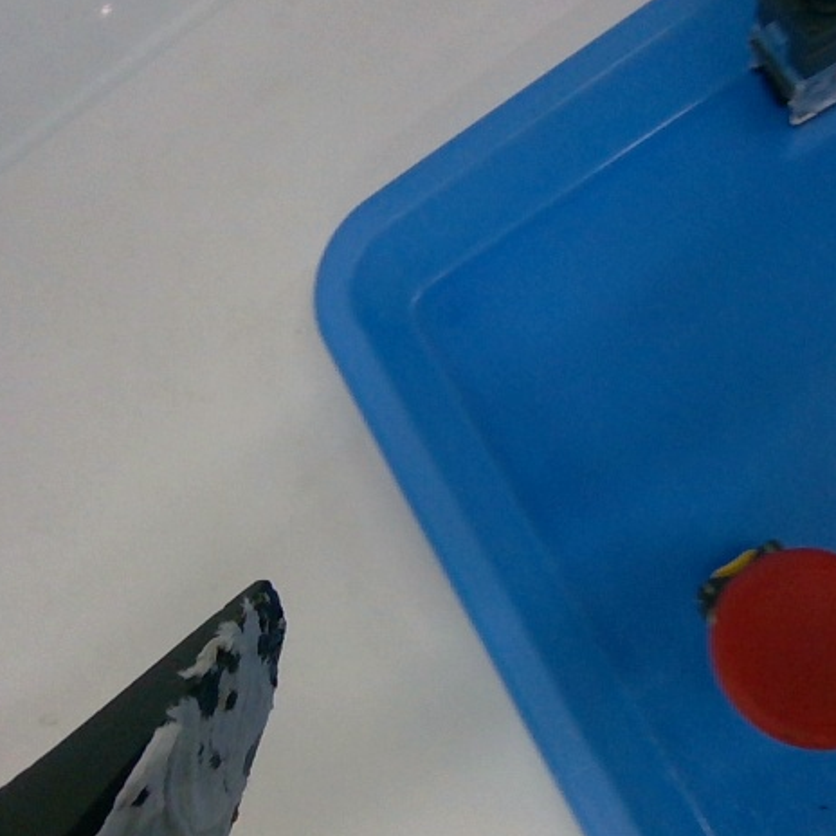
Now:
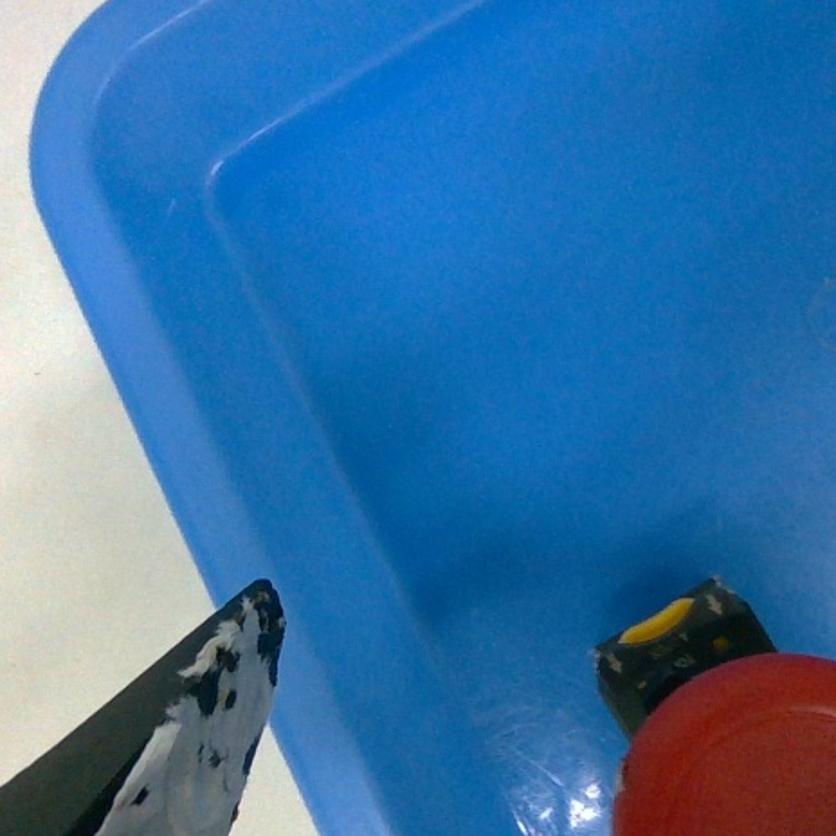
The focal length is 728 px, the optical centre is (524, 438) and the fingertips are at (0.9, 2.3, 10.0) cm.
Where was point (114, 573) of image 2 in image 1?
[362, 569]
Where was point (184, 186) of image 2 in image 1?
[399, 312]
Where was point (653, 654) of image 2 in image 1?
[732, 583]
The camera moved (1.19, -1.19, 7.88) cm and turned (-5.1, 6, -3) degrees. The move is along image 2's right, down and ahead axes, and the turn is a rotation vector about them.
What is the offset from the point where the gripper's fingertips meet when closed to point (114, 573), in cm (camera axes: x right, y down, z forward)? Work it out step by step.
In image 1: (362, 569)
Lens distortion: small
Without the rotation = (362, 569) rotated by (5.1, -6, 3) degrees = (277, 495)
Parallax in x = 277 - 114 = 163 px
Pixels from centre = 277 - 524 = -247 px
Depth = (focal length × move right - pixels from centre × move ahead) / parallax = (728 × 1.19 - (-247) × 7.88) / 163 = (866.32 - (-1946.36)) / 163 = 2812.68 / 163 = 17.3 cm
Right of the camera = (x - centre x) × depth / focal length = (114 - 524) × 17.3 / 728 = -9.7 cm
Down from the camera = (y - centre y) × depth / focal length = (573 - 438) × 17.3 / 728 = 3.2 cm
Offset = (right, down, depth) - fingertips = (-9.7, 3.2, 17.3) - (0.9, 2.3, 10.0) = (-10.6, 0.9, 7.3) cm
Between the fingers? no
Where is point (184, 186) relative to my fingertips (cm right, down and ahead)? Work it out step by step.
In image 1: (399, 312)
Lens distortion: small
Without the rotation = (399, 312) rotated by (5.1, -6, 3) degrees = (324, 231)
Parallax in x = 324 - 184 = 140 px
Pixels from centre = 324 - 524 = -200 px
Depth = (focal length × move right - pixels from centre × move ahead) / parallax = (728 × 1.19 - (-200) × 7.88) / 140 = (866.32 - (-1576)) / 140 = 2442.32 / 140 = 17.4 cm
Right of the camera = (x - centre x) × depth / focal length = (184 - 524) × 17.4 / 728 = -8.1 cm
Down from the camera = (y - centre y) × depth / focal length = (186 - 438) × 17.4 / 728 = -6.0 cm
Offset = (right, down, depth) - fingertips = (-8.1, -6.0, 17.4) - (0.9, 2.3, 10.0) = (-9.0, -8.3, 7.4) cm
Between the fingers? no
